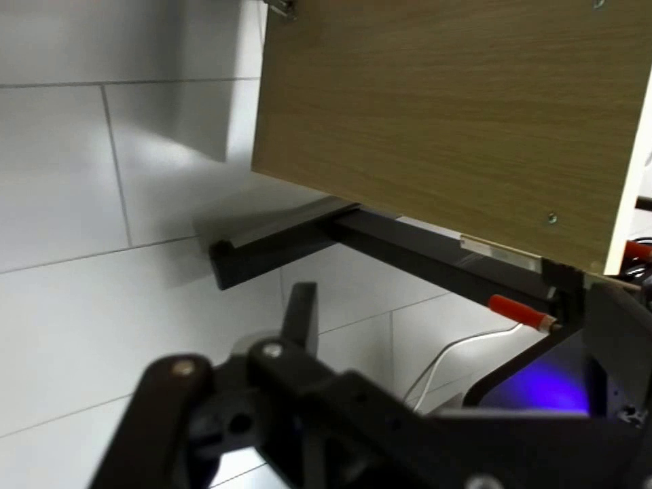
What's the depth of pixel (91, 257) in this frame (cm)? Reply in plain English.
97.7 centimetres from the camera.
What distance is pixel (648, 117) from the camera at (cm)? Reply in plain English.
Maybe 32.1 centimetres.
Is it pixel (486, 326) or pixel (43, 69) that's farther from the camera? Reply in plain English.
It would be pixel (486, 326).
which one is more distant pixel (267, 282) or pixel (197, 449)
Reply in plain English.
Pixel (267, 282) is deeper.
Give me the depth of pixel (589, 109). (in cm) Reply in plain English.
Maybe 35.1 centimetres.
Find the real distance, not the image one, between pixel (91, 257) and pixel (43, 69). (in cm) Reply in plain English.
Estimated: 33.7 centimetres.
